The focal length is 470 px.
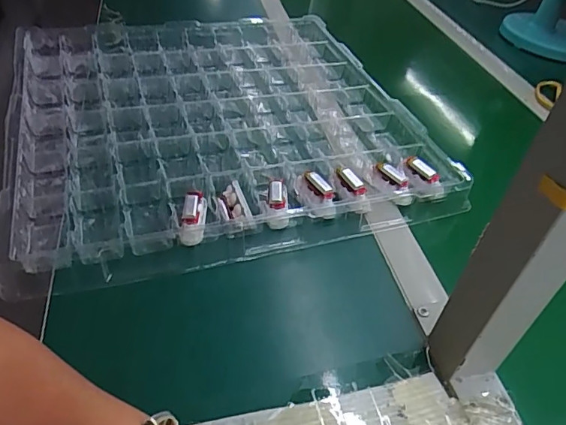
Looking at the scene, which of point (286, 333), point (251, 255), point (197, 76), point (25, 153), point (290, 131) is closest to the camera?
point (286, 333)

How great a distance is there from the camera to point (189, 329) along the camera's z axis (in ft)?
1.232

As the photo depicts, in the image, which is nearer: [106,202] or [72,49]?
[106,202]

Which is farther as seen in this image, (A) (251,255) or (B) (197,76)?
(B) (197,76)

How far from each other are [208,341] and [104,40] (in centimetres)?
53.3

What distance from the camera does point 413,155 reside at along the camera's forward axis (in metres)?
0.554

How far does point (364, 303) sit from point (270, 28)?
1.796 ft

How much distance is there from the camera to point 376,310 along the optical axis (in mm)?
404

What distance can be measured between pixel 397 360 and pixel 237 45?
0.544 m

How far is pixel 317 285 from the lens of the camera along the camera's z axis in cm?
41.8

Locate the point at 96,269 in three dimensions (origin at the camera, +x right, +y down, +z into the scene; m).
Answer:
(-0.163, 0.049, 0.407)

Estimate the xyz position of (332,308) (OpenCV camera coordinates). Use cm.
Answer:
(4.3, 8.3, 40.3)

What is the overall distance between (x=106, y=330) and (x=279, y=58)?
52.0cm

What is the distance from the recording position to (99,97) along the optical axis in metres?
0.593

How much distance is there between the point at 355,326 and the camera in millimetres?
393

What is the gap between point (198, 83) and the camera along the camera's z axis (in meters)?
0.642

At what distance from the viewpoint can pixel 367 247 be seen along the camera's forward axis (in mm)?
462

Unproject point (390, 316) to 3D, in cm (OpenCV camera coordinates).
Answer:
(9.3, 8.9, 40.1)

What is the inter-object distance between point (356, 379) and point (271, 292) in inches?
4.12

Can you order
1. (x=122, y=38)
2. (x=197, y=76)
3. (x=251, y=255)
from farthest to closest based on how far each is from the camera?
(x=122, y=38), (x=197, y=76), (x=251, y=255)

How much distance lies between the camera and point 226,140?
549mm

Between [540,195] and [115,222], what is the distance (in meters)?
0.363

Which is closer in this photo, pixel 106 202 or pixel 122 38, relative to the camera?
pixel 106 202
